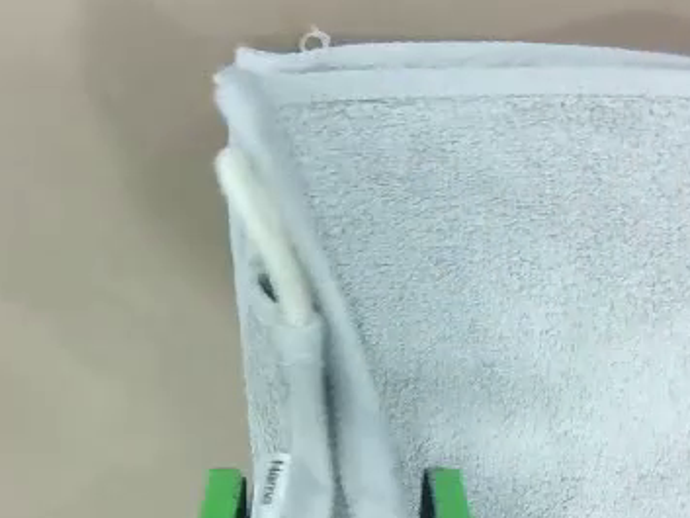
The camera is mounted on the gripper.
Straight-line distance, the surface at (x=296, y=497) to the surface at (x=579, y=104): 0.12 m.
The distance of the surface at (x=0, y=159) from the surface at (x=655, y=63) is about 0.18 m.
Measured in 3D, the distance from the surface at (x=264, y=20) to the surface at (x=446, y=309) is 0.09 m.
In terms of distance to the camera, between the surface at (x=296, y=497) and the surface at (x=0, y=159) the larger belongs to the surface at (x=0, y=159).
